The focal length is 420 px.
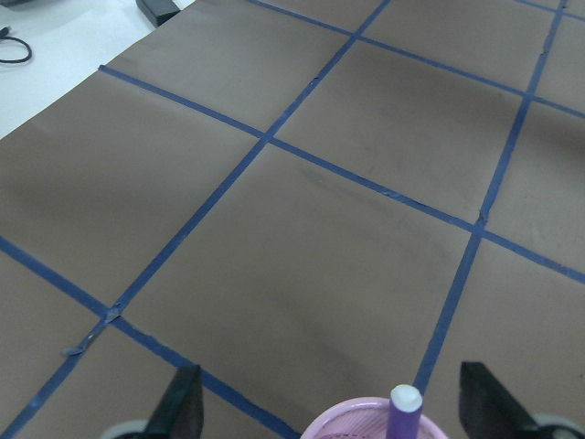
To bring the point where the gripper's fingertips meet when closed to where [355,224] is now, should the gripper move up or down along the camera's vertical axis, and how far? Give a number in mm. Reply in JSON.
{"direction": "up", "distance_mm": 54}

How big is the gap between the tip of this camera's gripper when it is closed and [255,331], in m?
0.191

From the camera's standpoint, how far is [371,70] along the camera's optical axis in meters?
0.547

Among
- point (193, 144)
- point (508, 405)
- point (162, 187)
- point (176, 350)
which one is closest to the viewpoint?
point (508, 405)

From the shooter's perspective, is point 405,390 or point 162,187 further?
point 162,187

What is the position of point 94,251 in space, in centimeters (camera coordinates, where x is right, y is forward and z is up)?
(-17.9, 37.9, -2.7)

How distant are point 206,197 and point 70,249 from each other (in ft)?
0.423

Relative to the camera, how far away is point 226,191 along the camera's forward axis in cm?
42.4

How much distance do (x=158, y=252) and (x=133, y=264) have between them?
23mm

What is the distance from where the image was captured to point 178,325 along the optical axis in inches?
13.52

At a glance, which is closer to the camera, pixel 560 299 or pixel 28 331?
pixel 28 331

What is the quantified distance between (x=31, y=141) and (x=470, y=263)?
0.463 meters

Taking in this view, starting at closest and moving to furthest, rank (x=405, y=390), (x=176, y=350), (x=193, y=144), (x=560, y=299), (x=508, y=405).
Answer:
(x=508, y=405)
(x=405, y=390)
(x=176, y=350)
(x=560, y=299)
(x=193, y=144)

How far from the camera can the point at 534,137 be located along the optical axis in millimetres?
489

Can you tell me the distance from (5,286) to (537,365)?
1.448ft

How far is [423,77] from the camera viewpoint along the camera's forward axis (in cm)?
54.5

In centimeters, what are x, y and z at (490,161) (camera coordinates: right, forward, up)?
(21.4, 46.4, 6.5)

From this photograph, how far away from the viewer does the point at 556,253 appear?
39.9 cm

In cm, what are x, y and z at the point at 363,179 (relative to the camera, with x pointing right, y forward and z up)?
(7.2, 44.4, 4.3)

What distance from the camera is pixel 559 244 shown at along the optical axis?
1.328ft

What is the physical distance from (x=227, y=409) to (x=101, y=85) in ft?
1.322

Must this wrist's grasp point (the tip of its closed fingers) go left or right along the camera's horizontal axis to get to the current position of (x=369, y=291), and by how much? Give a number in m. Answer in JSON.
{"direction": "right", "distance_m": 0.053}

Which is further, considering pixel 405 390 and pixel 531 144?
pixel 531 144

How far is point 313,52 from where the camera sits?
564 mm

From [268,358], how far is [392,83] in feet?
1.231

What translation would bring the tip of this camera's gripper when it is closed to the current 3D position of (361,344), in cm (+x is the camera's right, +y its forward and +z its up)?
(4.1, 18.1, -4.2)

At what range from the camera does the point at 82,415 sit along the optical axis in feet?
0.992
